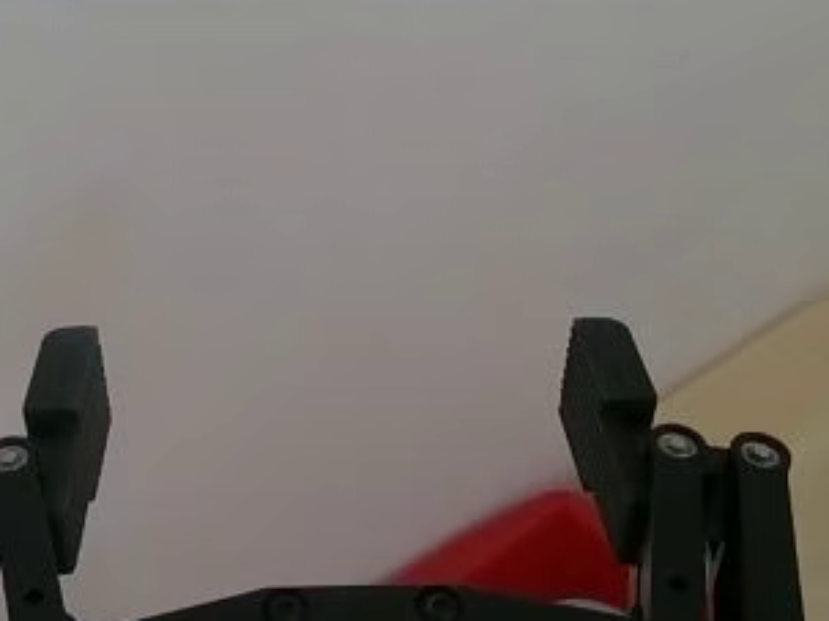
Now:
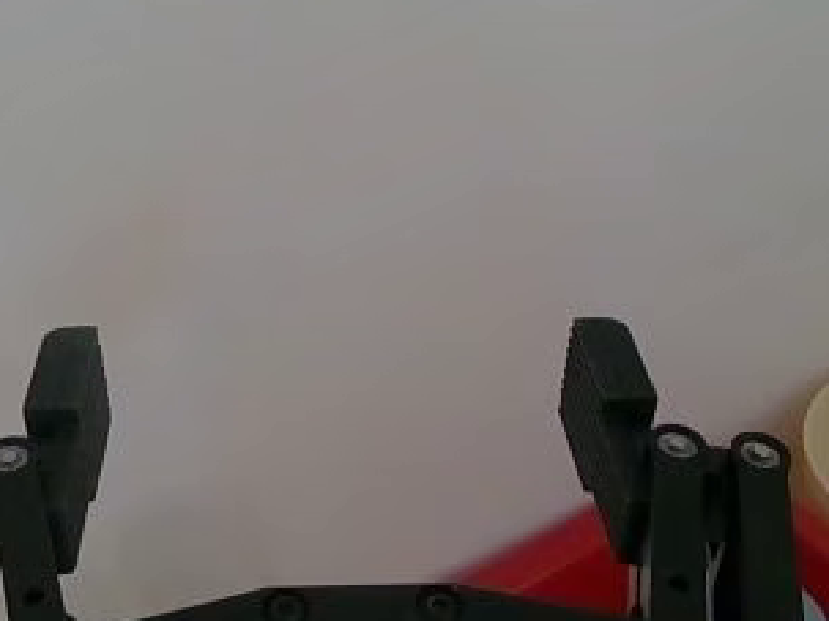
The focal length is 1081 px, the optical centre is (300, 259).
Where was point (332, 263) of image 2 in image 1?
[161, 338]
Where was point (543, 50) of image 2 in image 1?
[358, 119]
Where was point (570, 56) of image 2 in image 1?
[386, 123]
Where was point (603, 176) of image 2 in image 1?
[427, 235]
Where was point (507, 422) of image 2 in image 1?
[352, 478]
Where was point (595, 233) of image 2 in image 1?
[424, 290]
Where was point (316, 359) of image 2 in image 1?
[151, 432]
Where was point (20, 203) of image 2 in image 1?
out of view
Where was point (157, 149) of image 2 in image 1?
out of view
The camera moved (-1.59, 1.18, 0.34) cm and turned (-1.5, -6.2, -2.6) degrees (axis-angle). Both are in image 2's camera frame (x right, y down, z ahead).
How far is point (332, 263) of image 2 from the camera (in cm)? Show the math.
In image 1: (161, 338)
Lens distortion: small
Without the rotation = (161, 338) rotated by (1.5, 6.2, 2.6) degrees = (276, 305)
Parallax in x = 276 − 332 = -56 px
Pixels from centre = 276 − 300 = -24 px
Depth = (focal length × move right − pixels from centre × move ahead) ÷ parallax = (1081 × (-1.59) − (-24) × 0.34) ÷ (-56) = (-1718.79 − (-8.16)) ÷ (-56) = -1710.63 ÷ (-56) = 30.5 cm
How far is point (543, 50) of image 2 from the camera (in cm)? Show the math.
In image 1: (358, 119)
Lens distortion: small
Without the rotation = (358, 119) rotated by (1.5, 6.2, 2.6) degrees = (484, 94)
Parallax in x = 484 − 543 = -59 px
Pixels from centre = 484 − 300 = 184 px
Depth = (focal length × move right − pixels from centre × move ahead) ÷ parallax = (1081 × (-1.59) − 184 × 0.34) ÷ (-59) = (-1718.79 − 62.56) ÷ (-59) = -1781.35 ÷ (-59) = 30.2 cm
